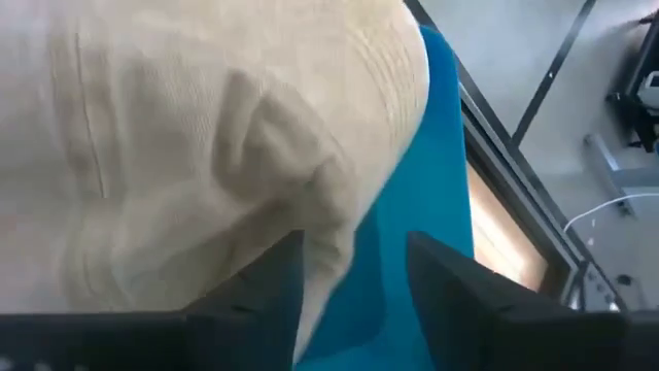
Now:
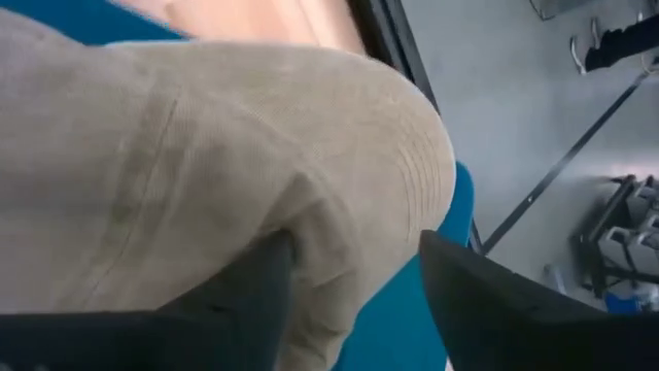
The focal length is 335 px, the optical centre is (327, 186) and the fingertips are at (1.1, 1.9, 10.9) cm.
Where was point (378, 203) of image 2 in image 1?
[340, 88]
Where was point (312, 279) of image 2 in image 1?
[297, 179]
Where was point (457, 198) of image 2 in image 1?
[437, 72]
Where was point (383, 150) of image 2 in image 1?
[330, 32]
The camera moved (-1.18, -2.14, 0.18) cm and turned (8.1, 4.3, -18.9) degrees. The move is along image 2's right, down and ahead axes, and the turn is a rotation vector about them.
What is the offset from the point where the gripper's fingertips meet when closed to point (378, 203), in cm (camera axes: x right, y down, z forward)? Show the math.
In image 1: (340, 88)
Lens distortion: small
Corrected for the turn = (340, 88) rotated by (-8.1, -4.3, 18.9) degrees = (338, 142)
Shift in y = 142 - 203 = -61 px
Pixels from centre = 142 - 186 = -44 px
Depth = (focal length × move down - pixels from centre × move ahead) / shift = (335 × (-2.14) - (-44) × 0.18) / (-61) = (-716.9 - (-7.92)) / (-61) = -708.98 / (-61) = 11.6 cm
Right of the camera = (x - centre x) × depth / focal length = (378 - 327) × 11.6 / 335 = 1.8 cm
Down from the camera = (y - centre y) × depth / focal length = (203 - 186) × 11.6 / 335 = 0.6 cm
Offset = (right, down, depth) - fingertips = (1.8, 0.6, 11.6) - (1.1, 1.9, 10.9) = (0.7, -1.3, 0.7) cm
Is that point where the fingertips would close? maybe
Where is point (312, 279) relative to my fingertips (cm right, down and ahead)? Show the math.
In image 1: (297, 179)
Lens distortion: small
Corrected for the turn = (297, 179) rotated by (-8.1, -4.3, 18.9) degrees = (268, 212)
Shift in y = 212 - 279 = -67 px
Pixels from centre = 212 - 186 = 26 px
Depth = (focal length × move down - pixels from centre × move ahead) / shift = (335 × (-2.14) - 26 × 0.18) / (-67) = (-716.9 - 4.68) / (-67) = -721.58 / (-67) = 10.8 cm
Right of the camera = (x - centre x) × depth / focal length = (312 - 327) × 10.8 / 335 = -0.5 cm
Down from the camera = (y - centre y) × depth / focal length = (279 - 186) × 10.8 / 335 = 3.0 cm
Offset = (right, down, depth) - fingertips = (-0.5, 3.0, 10.8) - (1.1, 1.9, 10.9) = (-1.6, 1.1, -0.1) cm
Is that point where the fingertips would close? maybe
